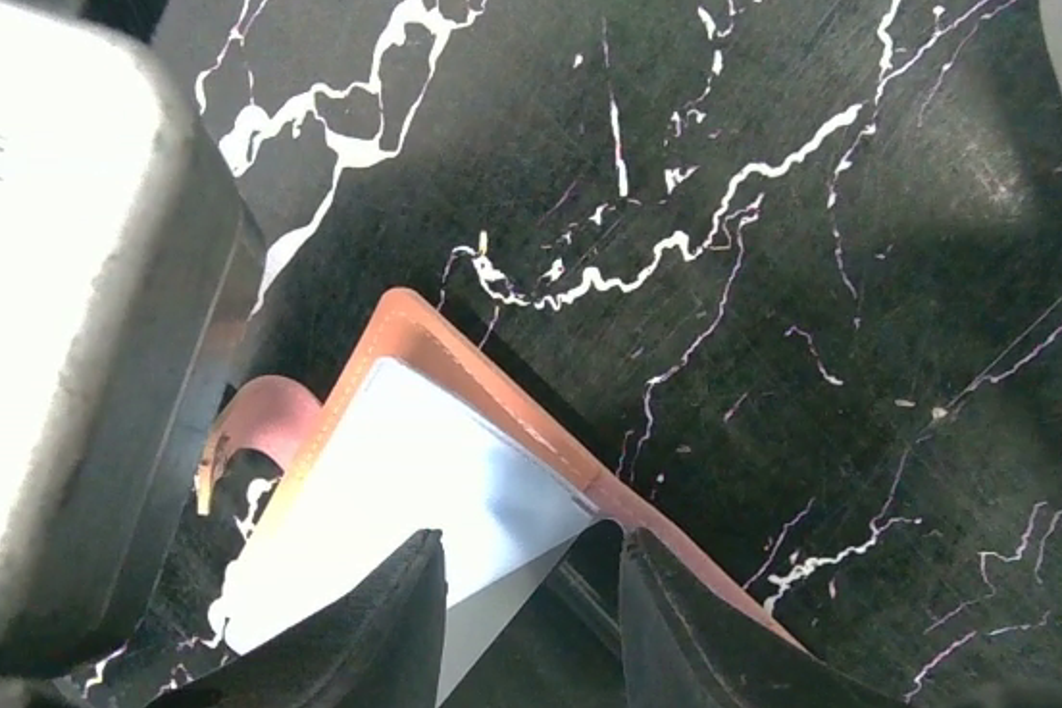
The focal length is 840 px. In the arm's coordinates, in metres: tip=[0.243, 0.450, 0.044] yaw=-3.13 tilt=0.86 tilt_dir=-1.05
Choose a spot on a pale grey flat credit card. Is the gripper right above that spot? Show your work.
Pale grey flat credit card: at (489, 614)
Going straight down, the gripper lands at: (585, 518)
Gap right in the picture ≈ -0.024 m
Gap up in the picture ≈ -0.026 m
Picture right, in the arm's axes = (cos(yaw), sin(yaw)) = (cos(-3.13), sin(-3.13)) = (-1.000, -0.012)
Picture up, in the arm's axes = (-sin(yaw), cos(yaw)) = (0.012, -1.000)
Move = gap right × picture right + gap up × picture up = -0.024 × (-1.000, -0.012) + (-0.026) × (0.012, -1.000) = (0.024, 0.026) m
Goal = tip + move = (0.243, 0.450) + (0.024, 0.026) = (0.267, 0.476) m
Length of the move = √(0.024² + 0.026²) = 0.035 m
Lined up (within 0.02 m)? 0.035 ≥ 0.02, so no
